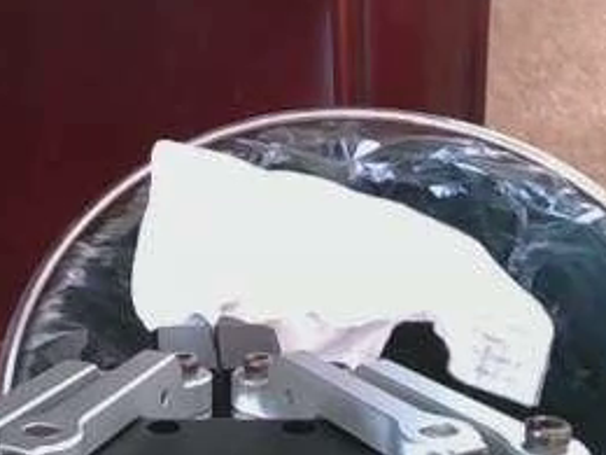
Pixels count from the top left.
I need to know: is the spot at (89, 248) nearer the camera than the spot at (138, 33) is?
Yes
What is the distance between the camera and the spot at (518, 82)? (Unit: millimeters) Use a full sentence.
Judging by eye, the spot at (518, 82) is 740 millimeters from the camera.
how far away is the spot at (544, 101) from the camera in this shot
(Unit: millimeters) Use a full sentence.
Measured from the camera, the spot at (544, 101) is 726 millimeters away.
